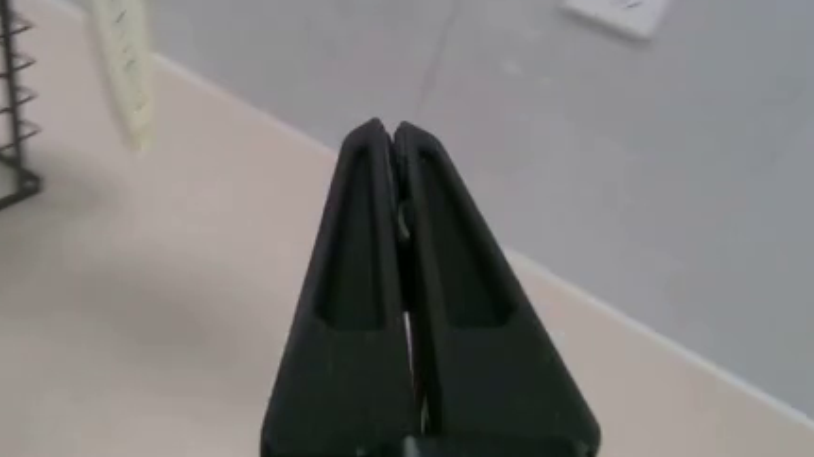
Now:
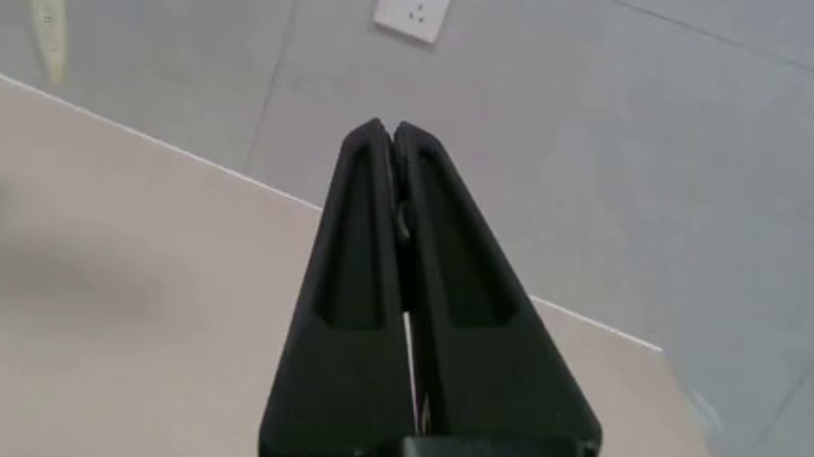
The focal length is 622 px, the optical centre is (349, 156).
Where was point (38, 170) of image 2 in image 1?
[147, 175]
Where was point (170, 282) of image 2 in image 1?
[258, 341]
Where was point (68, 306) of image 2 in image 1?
[127, 369]
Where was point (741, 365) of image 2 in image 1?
out of view
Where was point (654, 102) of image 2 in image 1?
out of view
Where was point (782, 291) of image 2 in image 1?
out of view
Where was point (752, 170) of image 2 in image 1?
out of view
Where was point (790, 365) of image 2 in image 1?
out of view
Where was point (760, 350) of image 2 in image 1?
out of view
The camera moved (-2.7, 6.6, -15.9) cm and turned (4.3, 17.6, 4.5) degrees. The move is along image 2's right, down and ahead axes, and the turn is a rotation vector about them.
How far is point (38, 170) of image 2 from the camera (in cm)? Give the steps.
Match in image 1: (147, 175)
Lens distortion: small
Corrected for the turn = (147, 175) rotated by (-4.3, -17.6, -4.5) degrees = (-94, 257)
Parallax in x = -94 − 38 = -132 px
Pixels from centre = -94 − 349 = -443 px
Depth = (focal length × move right − pixels from centre × move ahead) / parallax = (622 × (-2.7) − (-443) × (-15.9)) / (-132) = (-1679.4 − 7043.7) / (-132) = -8723.1 / (-132) = 66.1 cm
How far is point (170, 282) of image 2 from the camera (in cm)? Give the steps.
Match in image 1: (258, 341)
Lens distortion: small
Corrected for the turn = (258, 341) rotated by (-4.3, -17.6, -4.5) degrees = (61, 430)
Parallax in y = 430 − 282 = 148 px
Pixels from centre = 430 − 156 = 274 px
Depth = (focal length × move down − pixels from centre × move ahead) / parallax = (622 × 6.6 − 274 × (-15.9)) / 148 = (4105.2 − (-4356.6)) / 148 = 8461.8 / 148 = 57.2 cm
